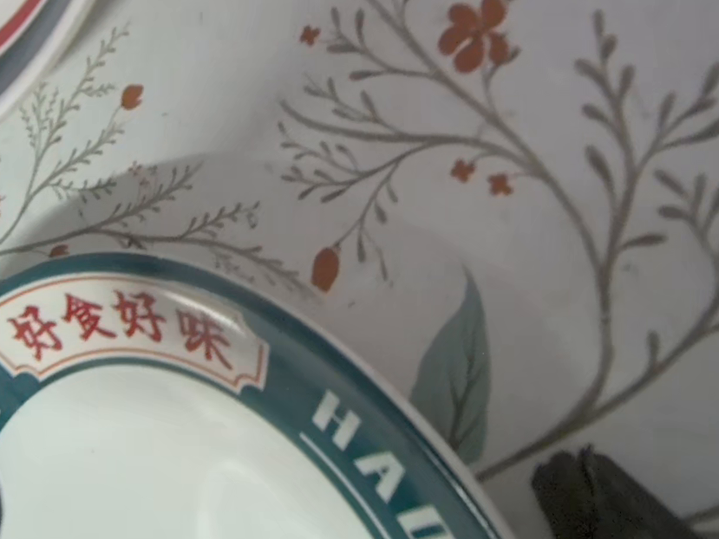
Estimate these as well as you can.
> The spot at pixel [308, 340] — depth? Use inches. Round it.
4
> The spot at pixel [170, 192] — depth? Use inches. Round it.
5
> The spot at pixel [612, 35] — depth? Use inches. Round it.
4
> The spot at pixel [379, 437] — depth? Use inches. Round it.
4
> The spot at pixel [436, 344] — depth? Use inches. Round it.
4
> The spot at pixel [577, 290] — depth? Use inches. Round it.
4
